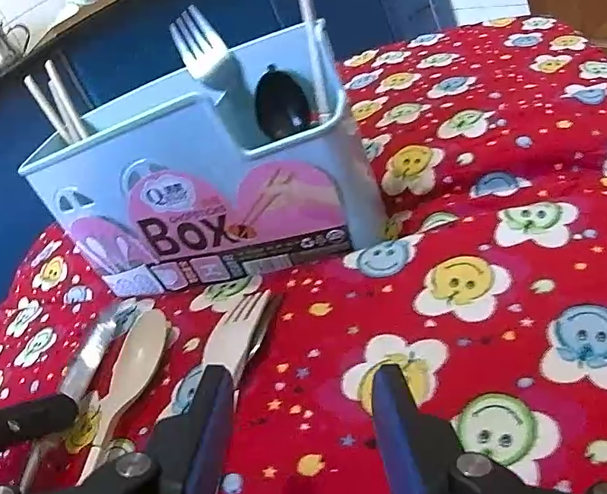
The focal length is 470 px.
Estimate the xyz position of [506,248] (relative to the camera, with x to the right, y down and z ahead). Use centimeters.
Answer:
(8.8, 0.0, 18.9)

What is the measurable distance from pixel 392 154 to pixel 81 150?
183mm

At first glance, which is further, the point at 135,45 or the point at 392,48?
the point at 135,45

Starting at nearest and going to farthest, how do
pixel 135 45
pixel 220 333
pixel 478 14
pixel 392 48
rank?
1. pixel 220 333
2. pixel 392 48
3. pixel 135 45
4. pixel 478 14

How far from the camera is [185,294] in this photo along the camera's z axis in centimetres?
26.5

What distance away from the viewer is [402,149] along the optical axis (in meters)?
0.286

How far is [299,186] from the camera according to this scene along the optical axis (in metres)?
0.218

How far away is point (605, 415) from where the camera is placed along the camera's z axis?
0.115 metres

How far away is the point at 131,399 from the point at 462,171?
0.214 metres

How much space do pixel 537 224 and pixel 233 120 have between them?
162 mm

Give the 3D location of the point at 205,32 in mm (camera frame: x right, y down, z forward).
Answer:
(-54, -119, 236)

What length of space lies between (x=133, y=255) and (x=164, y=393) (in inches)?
3.61

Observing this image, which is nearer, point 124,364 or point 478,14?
point 124,364

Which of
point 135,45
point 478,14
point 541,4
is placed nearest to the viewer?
point 135,45

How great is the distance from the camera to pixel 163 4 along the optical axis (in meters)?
0.782

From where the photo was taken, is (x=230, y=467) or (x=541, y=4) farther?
(x=541, y=4)

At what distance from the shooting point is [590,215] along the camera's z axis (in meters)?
0.180

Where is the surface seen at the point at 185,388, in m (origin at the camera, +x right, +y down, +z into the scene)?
(-0.053, 0.064, 0.200)

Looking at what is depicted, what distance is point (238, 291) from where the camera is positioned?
247 millimetres

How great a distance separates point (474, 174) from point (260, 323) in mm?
148

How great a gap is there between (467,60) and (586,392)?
0.329 metres

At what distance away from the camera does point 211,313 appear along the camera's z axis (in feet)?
0.771

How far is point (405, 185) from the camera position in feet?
0.889
